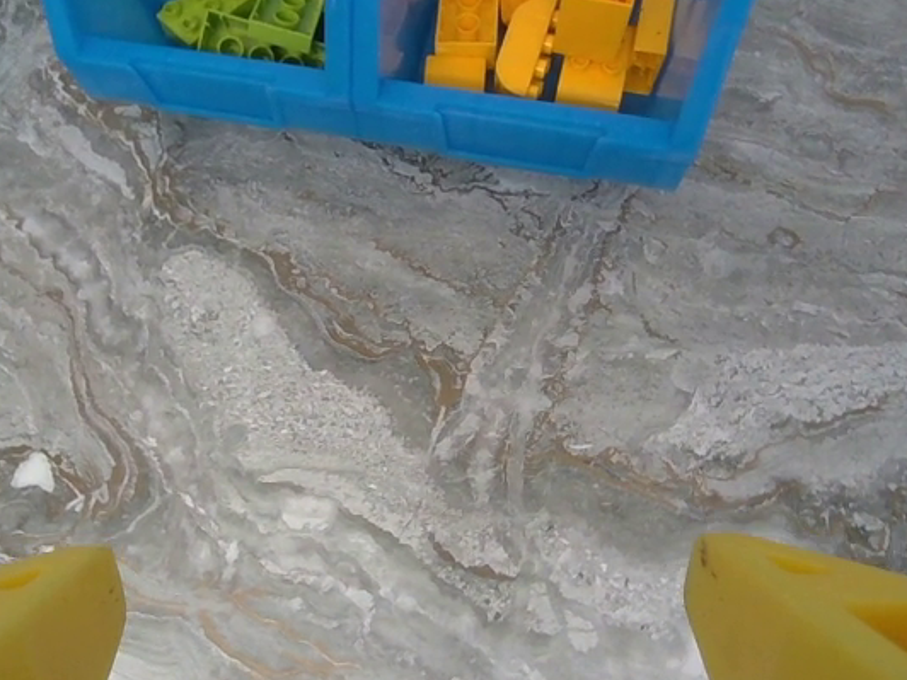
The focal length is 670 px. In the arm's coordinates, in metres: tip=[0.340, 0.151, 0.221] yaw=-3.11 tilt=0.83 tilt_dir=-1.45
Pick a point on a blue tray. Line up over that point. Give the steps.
Blue tray: pixel (360, 97)
Where the gripper would land: (448, 584)
Offset right in the picture ≈ -0.029 m
Offset up in the picture ≈ 0.204 m
Picture right, in the arm's axes = (cos(yaw), sin(yaw)) = (cos(-3.11), sin(-3.11)) = (-1.000, -0.032)
Picture up, in the arm's axes = (-sin(yaw), cos(yaw)) = (0.032, -1.000)
Move = offset right × picture right + offset up × picture up = -0.029 × (-1.000, -0.032) + 0.204 × (0.032, -1.000) = (0.036, -0.203) m
Target = tip + move = (0.340, 0.151) + (0.036, -0.203) = (0.376, -0.052) m
Distance to move = √(0.036² + (-0.203)²) = 0.206 m
Lined up to begin with (within 0.02 m)? 0.206 ≥ 0.02, so no
